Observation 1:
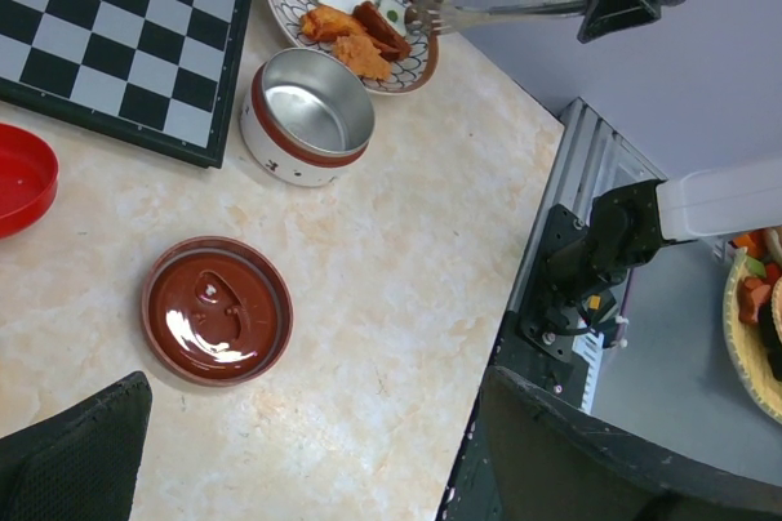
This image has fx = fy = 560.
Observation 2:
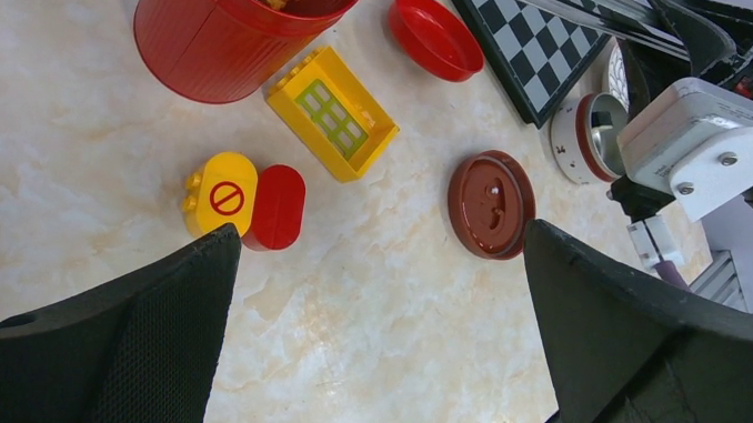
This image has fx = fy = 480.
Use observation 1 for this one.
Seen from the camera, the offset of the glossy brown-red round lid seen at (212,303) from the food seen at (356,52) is 120mm to the left, 252mm down and 122mm back.
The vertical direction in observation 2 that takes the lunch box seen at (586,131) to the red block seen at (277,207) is down.
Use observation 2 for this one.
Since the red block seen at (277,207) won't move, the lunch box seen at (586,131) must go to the left in the image to meet it.
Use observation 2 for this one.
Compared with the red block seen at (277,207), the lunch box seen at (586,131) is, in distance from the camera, farther.
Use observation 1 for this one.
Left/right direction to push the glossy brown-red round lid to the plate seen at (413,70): right.
